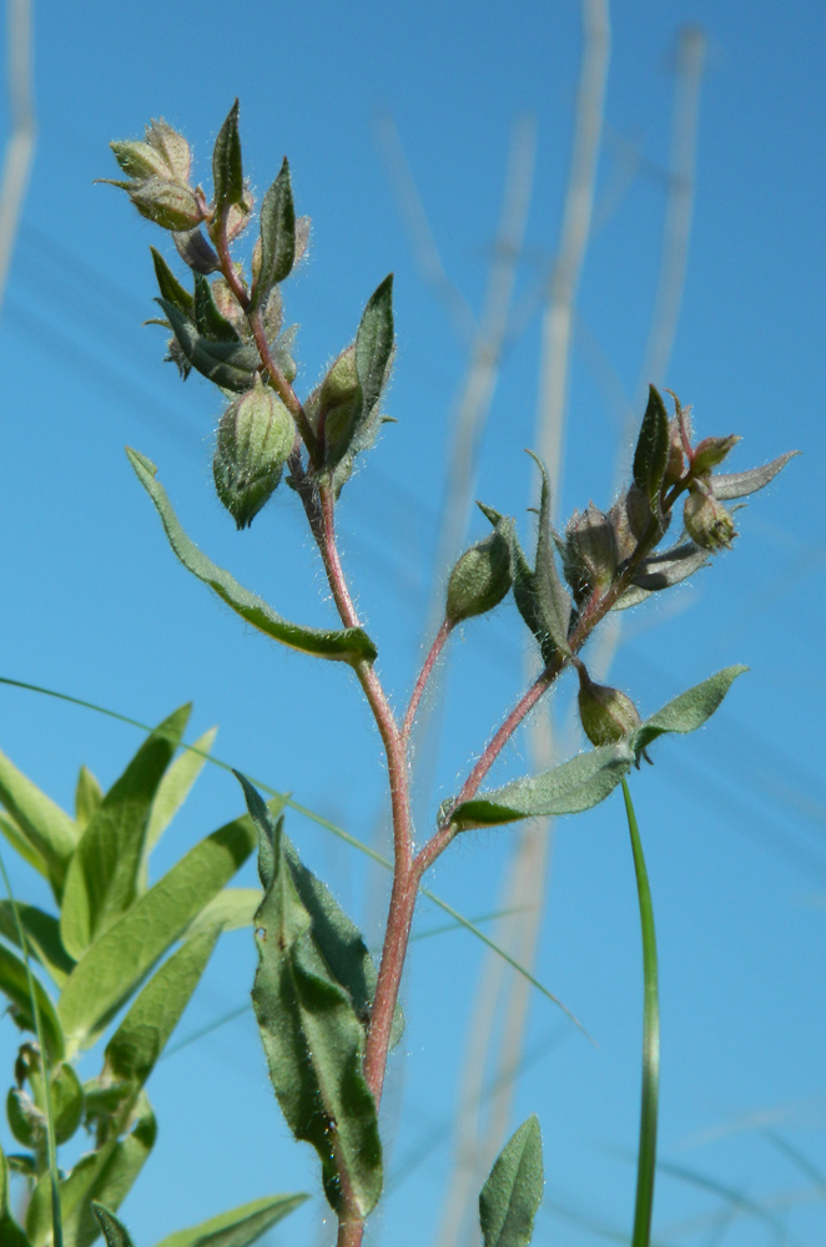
<question>Does the cluster of buds at (251, 321) fit in 5 cm of space side to side?</question>
<answer>yes</answer>
<question>Longest visible extent of the cluster of buds at (251, 321)?</question>
<answer>3.6 cm</answer>
<question>The length of the broad green leaf in foreground at (313, 1034) is what?</question>
<answer>3.6 cm</answer>
